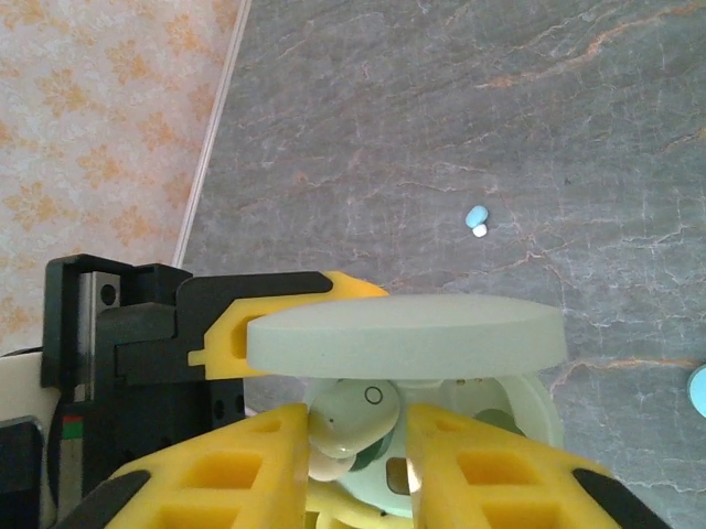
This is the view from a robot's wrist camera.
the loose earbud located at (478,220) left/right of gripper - Right
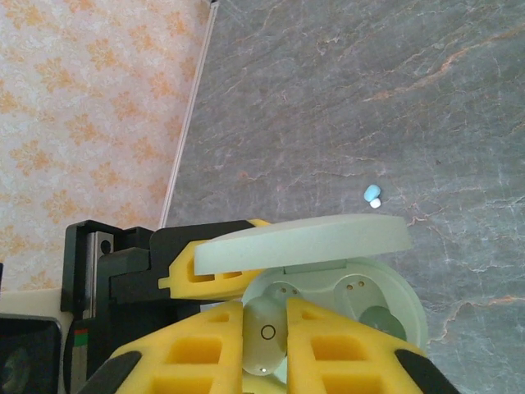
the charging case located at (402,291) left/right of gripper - Right
